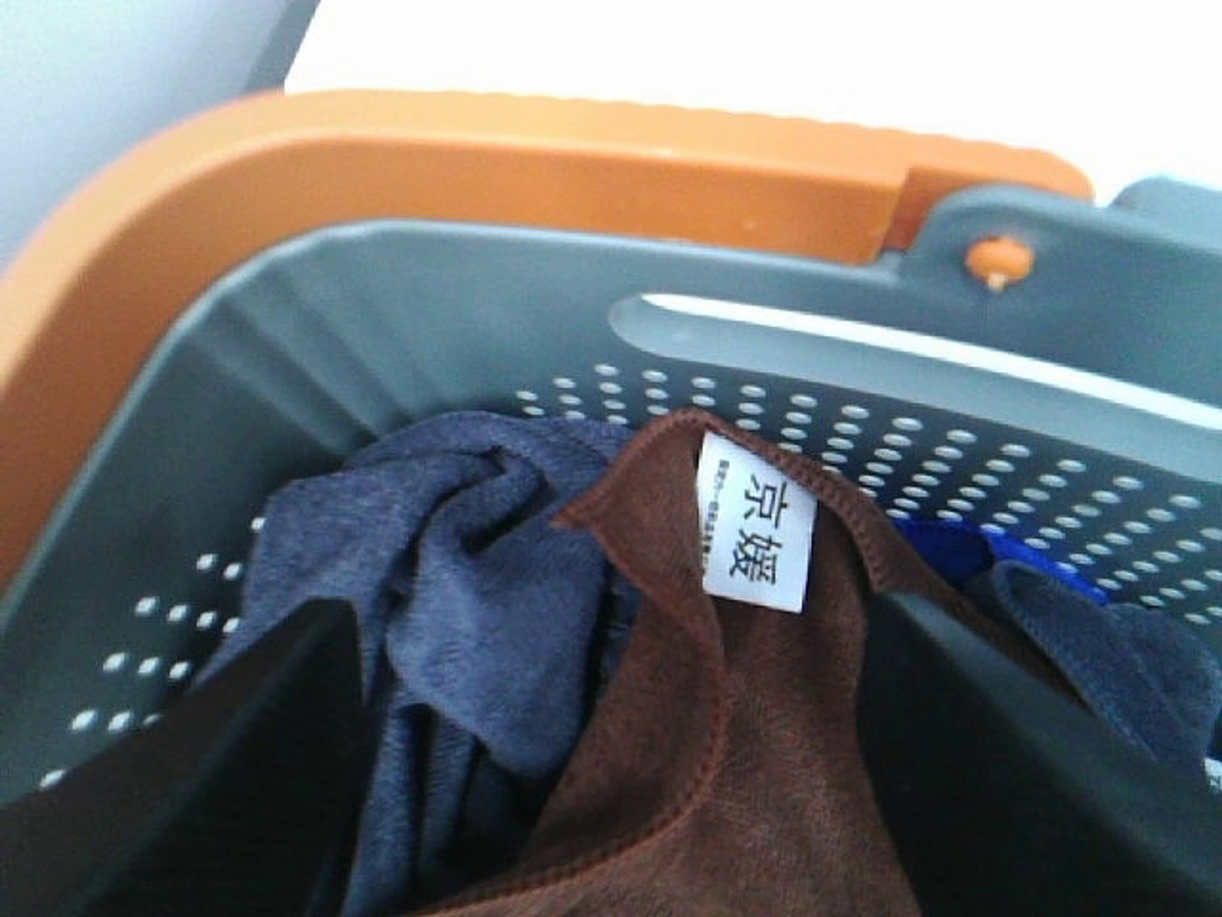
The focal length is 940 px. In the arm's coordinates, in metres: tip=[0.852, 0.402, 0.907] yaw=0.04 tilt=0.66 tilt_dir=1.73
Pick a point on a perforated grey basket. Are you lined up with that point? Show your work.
Perforated grey basket: pixel (440, 325)
Where the gripper would land if lowered vertically: (633, 679)
Offset right in the image ≈ -0.036 m
Offset up in the image ≈ 0.067 m
Image right, in the arm's axes = (cos(yaw), sin(yaw)) = (cos(0.04), sin(0.04)) = (0.999, 0.040)
Image up, in the arm's axes = (-sin(yaw), cos(yaw)) = (-0.040, 0.999)
Move = offset right * image right + offset up * image up = -0.036 * (0.999, 0.040) + 0.067 * (-0.040, 0.999) = (-0.039, 0.065) m
Goal = tip + move = (0.852, 0.402) + (-0.039, 0.065) = (0.813, 0.467) m
Length of the move = sqrt((-0.039)^2 + 0.065^2) = 0.076 m
Lined up (within 0.02 m)? 0.076 >= 0.02, so no
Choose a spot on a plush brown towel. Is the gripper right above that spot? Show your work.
Plush brown towel: pixel (764, 736)
Where the gripper would land if lowered vertically: (633, 679)
Offset right in the image ≈ 0.028 m
Offset up in the image ≈ -0.011 m
Image right, in the arm's axes = (cos(yaw), sin(yaw)) = (cos(0.04), sin(0.04)) = (0.999, 0.040)
Image up, in the arm's axes = (-sin(yaw), cos(yaw)) = (-0.040, 0.999)
Move = offset right * image right + offset up * image up = 0.028 * (0.999, 0.040) + (-0.011) * (-0.040, 0.999) = (0.028, -0.010) m
Goal = tip + move = (0.852, 0.402) + (0.028, -0.010) = (0.880, 0.392) m
Length of the move = sqrt(0.028^2 + (-0.010)^2) = 0.030 m
Lined up (within 0.02 m)? 0.030 >= 0.02, so no
